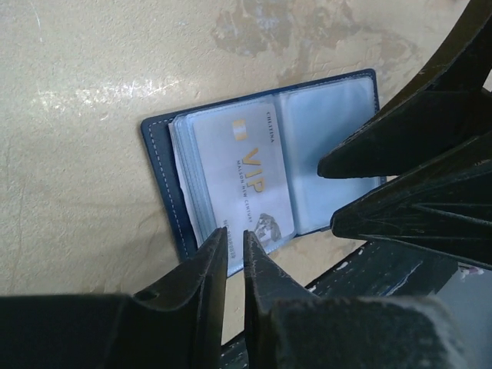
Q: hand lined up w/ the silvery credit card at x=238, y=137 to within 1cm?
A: No.
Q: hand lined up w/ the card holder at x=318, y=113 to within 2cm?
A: No.
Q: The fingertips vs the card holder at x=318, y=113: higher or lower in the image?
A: Lower.
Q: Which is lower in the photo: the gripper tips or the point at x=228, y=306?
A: The point at x=228, y=306.
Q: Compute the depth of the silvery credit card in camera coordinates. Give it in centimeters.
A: 16.7
